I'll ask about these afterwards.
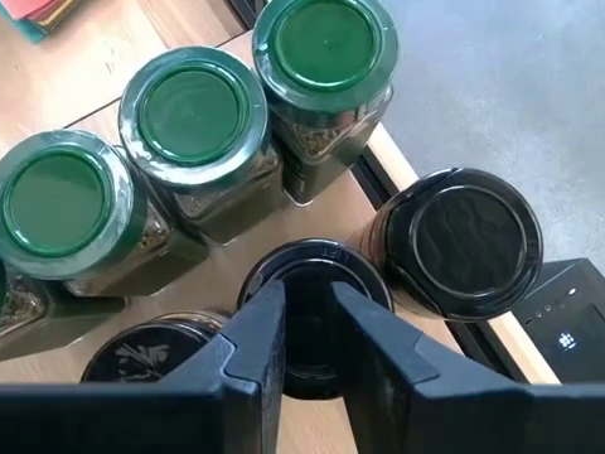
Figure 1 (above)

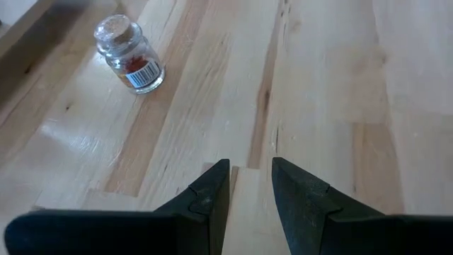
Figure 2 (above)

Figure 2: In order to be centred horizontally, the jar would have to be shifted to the right.
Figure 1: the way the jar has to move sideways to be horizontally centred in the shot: right.
